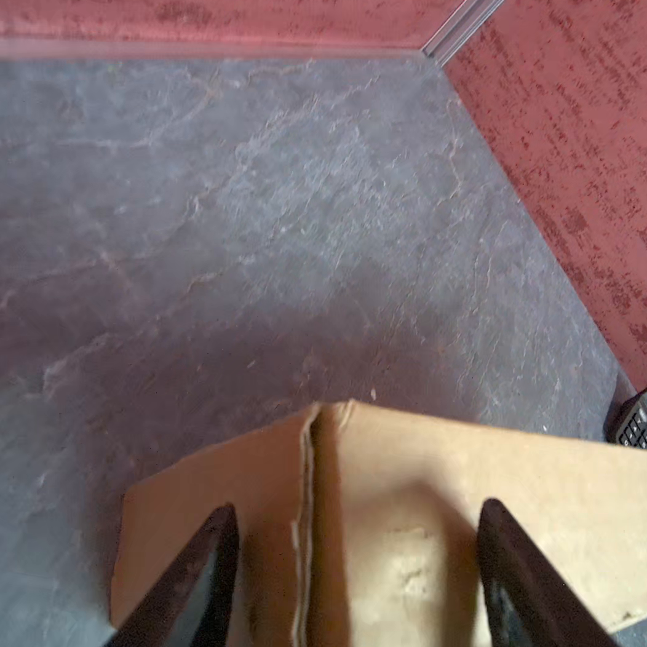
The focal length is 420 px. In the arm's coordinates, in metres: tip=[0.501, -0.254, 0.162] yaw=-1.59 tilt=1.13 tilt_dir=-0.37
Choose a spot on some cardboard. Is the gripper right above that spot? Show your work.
Cardboard: pixel (355, 487)
Spot straight below the gripper: (353, 528)
Offset right in the image ≈ -0.010 m
Offset up in the image ≈ 0.006 m
Image right, in the arm's axes = (cos(yaw), sin(yaw)) = (cos(-1.59), sin(-1.59)) = (-0.019, -1.000)
Image up, in the arm's axes = (-sin(yaw), cos(yaw)) = (1.000, -0.019)
Move = offset right × image right + offset up × image up = -0.010 × (-0.019, -1.000) + 0.006 × (1.000, -0.019) = (0.006, 0.010) m
New position = tip + move = (0.501, -0.254) + (0.006, 0.010) = (0.507, -0.244) m
Distance to move = √(0.006² + 0.010²) = 0.012 m
Lined up (within 0.02 m)? 0.012 < 0.02, so yes
